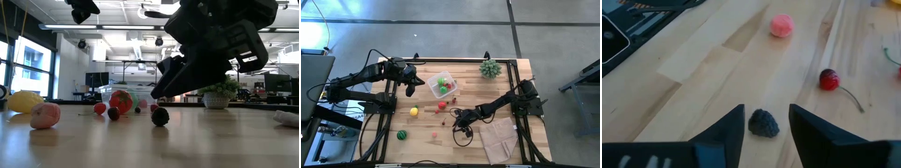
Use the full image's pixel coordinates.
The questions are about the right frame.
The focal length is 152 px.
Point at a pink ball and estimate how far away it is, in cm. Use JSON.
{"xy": [781, 24], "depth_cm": 18.6}
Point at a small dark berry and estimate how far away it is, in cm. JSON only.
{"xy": [763, 123], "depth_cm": 12.5}
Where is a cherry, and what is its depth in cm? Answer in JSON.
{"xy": [828, 79], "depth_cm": 15.0}
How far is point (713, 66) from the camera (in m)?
0.18
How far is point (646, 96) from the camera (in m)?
0.16
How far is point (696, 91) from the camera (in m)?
0.16
